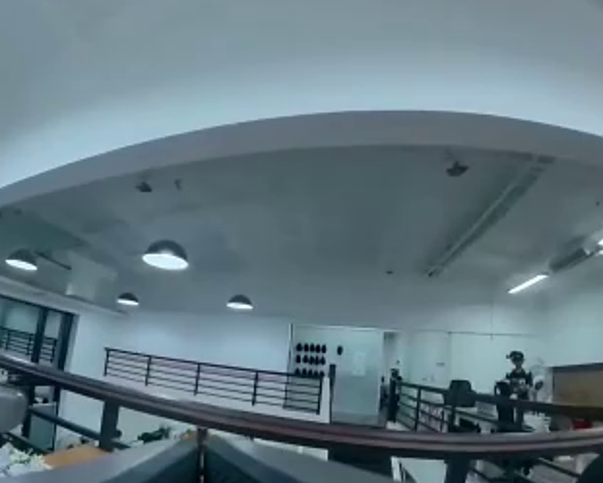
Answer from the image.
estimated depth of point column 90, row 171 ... 1.39 m
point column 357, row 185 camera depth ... 3.99 m
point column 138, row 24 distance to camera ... 1.79 m
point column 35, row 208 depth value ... 3.70 m
